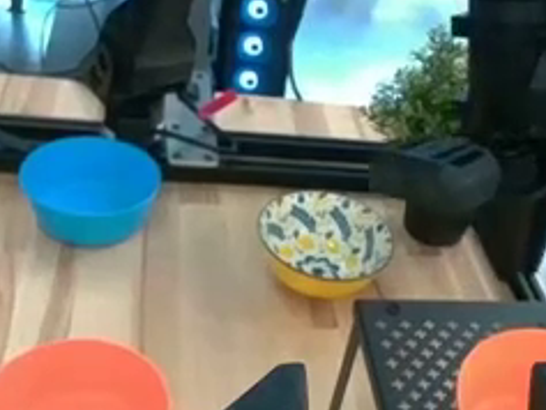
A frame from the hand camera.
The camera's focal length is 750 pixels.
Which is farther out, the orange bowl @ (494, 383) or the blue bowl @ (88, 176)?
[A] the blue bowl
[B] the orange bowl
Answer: A
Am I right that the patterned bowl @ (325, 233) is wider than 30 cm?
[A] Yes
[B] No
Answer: B
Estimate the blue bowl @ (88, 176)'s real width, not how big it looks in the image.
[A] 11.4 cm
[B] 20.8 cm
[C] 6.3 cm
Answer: A
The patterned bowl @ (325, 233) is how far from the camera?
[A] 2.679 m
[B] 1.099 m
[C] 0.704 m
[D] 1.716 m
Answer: C
